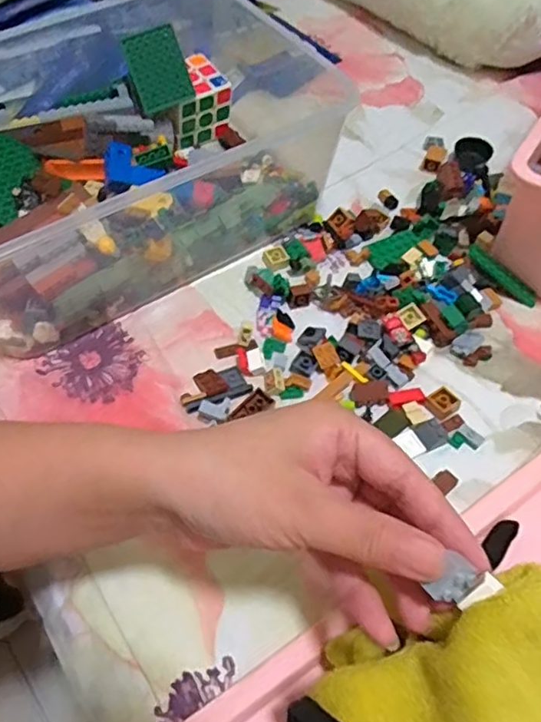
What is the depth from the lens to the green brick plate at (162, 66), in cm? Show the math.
Opposite edges: (144, 31), (169, 110)
True size across the line of sight ≈ 7.2 cm
Size in pixels = √((169 − 144)² + (110 − 31)²) = 83 px
Focal length ≈ 590 px
Distance = focal length × true size ÷ size in pixels = 590 × 7.2 ÷ 83 = 51.2 cm
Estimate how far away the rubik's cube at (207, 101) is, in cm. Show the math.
Opposite edges: (201, 53), (182, 151)
True size across the line of sight ≈ 9.3 cm
Size in pixels = √((201 − 182)² + (151 − 53)²) = 100 px
Distance = focal length × true size ÷ size in pixels = 590 × 9.3 ÷ 100 = 54.9 cm
